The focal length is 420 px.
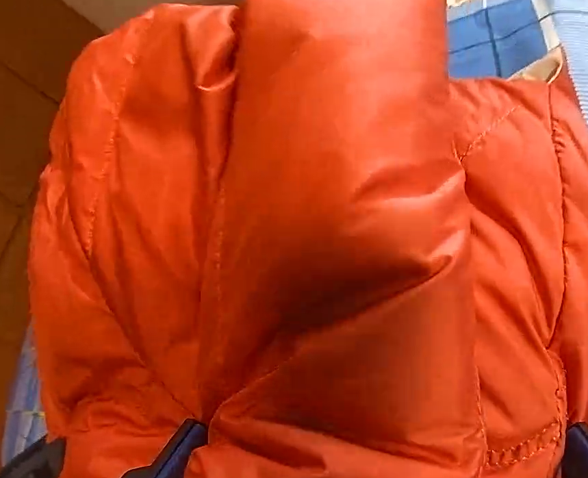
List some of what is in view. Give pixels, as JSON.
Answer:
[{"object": "jacket", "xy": [319, 263]}]

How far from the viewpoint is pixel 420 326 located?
0.069m

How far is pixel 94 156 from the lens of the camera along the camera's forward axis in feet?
0.377

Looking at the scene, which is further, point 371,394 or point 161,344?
point 161,344

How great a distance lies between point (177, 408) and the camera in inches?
4.33

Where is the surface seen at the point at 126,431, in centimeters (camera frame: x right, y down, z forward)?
(-5.4, 5.5, 11.3)

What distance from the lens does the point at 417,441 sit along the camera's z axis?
6.7cm

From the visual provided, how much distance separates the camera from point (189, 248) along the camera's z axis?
0.102 metres

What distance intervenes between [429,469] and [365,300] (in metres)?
0.034

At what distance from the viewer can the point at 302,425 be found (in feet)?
0.255

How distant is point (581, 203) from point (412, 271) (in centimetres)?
6.1

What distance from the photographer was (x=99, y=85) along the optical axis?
0.385ft

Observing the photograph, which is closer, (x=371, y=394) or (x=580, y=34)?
(x=371, y=394)

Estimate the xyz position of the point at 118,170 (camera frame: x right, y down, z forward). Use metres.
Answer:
(-0.050, -0.021, 0.111)

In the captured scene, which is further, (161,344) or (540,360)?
(161,344)

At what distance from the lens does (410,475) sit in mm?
65

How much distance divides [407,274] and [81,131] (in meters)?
0.106
